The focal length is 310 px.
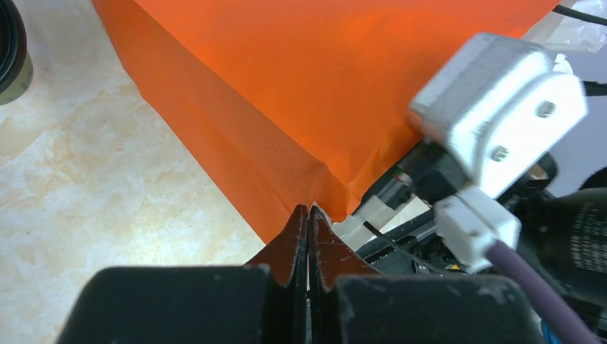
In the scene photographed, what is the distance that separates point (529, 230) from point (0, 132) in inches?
15.25

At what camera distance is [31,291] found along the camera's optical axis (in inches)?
10.61

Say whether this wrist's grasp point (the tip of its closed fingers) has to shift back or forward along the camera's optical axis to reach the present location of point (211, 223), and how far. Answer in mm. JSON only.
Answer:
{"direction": "forward", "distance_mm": 199}

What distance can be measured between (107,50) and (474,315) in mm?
352

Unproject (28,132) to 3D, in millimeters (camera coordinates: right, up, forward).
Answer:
(-239, 33, 261)

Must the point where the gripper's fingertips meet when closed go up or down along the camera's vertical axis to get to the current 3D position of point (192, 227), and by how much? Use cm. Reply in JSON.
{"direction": "down", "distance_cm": 4.1}

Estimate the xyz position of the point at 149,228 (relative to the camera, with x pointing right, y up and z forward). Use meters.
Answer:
(-0.163, -0.058, 0.315)

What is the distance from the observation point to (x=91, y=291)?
1.25 inches

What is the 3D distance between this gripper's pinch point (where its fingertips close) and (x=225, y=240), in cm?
23.7

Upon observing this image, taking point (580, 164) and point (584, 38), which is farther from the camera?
point (580, 164)

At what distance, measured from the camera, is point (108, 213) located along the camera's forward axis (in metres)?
0.296

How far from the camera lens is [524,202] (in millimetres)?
170

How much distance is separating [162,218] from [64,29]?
19.2 centimetres

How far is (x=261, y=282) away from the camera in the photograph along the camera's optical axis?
33 millimetres

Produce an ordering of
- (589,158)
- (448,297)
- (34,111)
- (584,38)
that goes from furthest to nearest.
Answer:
(589,158)
(584,38)
(34,111)
(448,297)

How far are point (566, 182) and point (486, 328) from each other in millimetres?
830

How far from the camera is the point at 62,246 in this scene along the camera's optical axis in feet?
0.914

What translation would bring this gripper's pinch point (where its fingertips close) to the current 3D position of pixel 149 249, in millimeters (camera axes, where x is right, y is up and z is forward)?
(-164, -61, 168)

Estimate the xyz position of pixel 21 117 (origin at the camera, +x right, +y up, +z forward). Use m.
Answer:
(-0.242, 0.046, 0.259)

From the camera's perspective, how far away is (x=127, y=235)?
0.305 m

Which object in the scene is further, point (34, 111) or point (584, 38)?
point (584, 38)

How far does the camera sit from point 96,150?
0.288 meters

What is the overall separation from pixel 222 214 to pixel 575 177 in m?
0.721

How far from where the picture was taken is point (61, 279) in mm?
279

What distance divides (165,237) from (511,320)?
34.4 cm

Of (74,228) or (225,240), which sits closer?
(74,228)

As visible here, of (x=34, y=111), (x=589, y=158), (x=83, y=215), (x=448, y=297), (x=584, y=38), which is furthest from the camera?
(x=589, y=158)
